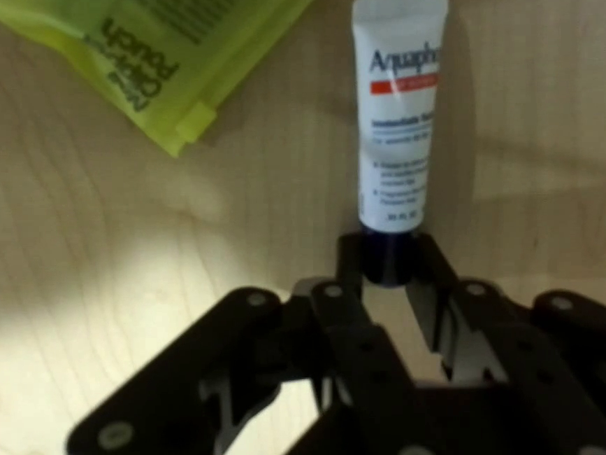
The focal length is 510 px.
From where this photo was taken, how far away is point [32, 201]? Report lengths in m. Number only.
0.153
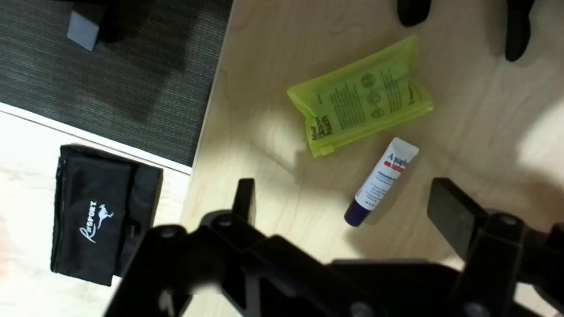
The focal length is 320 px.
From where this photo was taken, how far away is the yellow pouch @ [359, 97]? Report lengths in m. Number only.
0.232
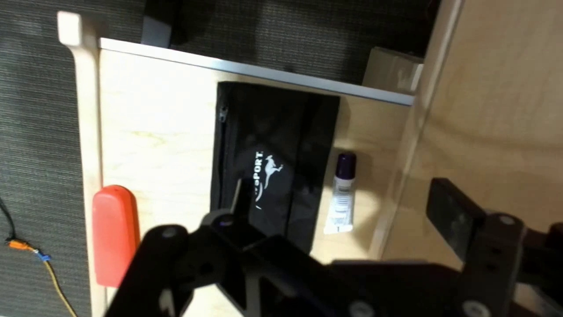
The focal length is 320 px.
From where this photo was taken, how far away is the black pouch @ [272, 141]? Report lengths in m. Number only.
0.276
